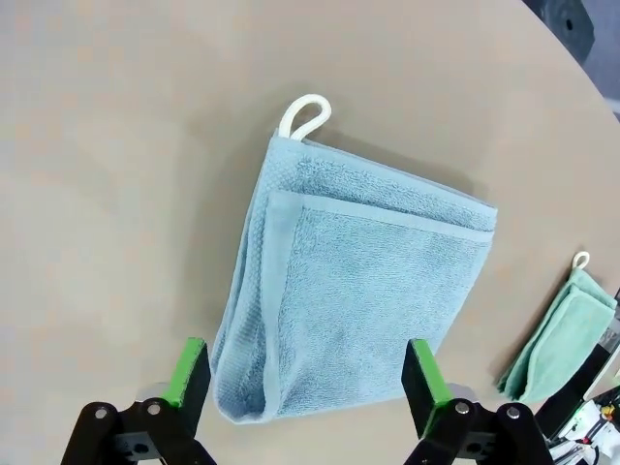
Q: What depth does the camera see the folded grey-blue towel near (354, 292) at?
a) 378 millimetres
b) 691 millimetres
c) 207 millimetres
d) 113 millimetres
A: c) 207 millimetres
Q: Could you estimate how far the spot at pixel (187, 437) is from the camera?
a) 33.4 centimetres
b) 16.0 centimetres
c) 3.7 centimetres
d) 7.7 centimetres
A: d) 7.7 centimetres
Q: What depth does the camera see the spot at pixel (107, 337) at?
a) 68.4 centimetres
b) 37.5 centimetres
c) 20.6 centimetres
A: c) 20.6 centimetres
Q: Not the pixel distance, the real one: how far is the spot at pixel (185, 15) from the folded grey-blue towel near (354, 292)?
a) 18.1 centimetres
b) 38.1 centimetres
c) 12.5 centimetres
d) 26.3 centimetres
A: a) 18.1 centimetres
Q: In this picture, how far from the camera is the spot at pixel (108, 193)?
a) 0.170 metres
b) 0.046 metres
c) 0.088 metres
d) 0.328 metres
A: a) 0.170 metres
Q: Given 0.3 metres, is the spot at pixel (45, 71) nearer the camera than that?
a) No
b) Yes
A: b) Yes
